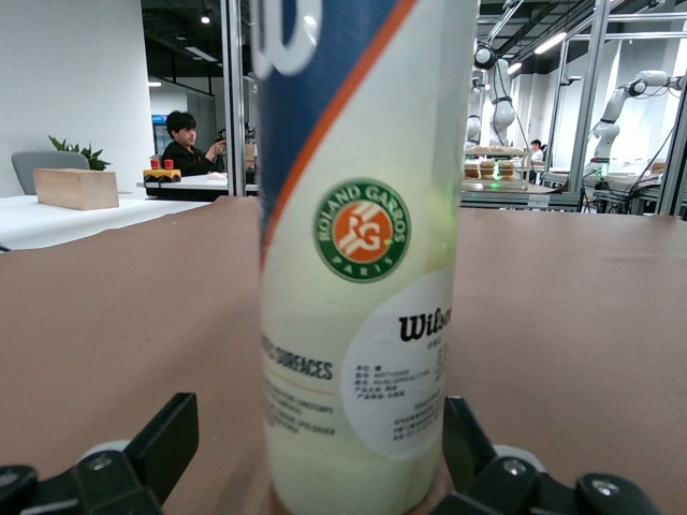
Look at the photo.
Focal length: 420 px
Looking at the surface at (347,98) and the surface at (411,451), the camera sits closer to the surface at (347,98).
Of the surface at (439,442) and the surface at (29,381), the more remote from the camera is the surface at (29,381).
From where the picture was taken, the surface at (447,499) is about 8.7 cm away.
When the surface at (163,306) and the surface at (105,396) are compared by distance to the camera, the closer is the surface at (105,396).
